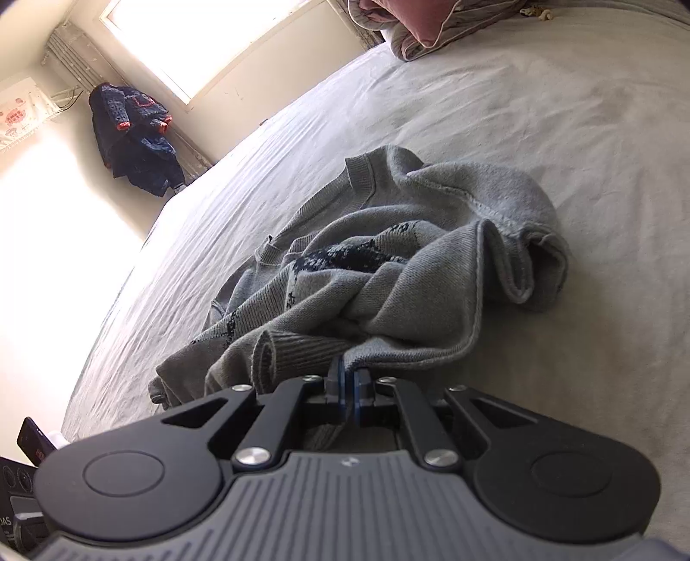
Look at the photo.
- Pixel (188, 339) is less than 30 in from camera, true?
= yes
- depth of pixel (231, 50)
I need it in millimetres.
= 1858
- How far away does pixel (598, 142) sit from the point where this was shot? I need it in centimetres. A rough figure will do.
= 19
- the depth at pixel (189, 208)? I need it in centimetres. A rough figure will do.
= 111
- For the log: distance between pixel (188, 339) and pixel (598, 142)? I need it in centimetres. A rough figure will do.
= 56
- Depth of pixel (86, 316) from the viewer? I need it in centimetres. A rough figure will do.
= 148
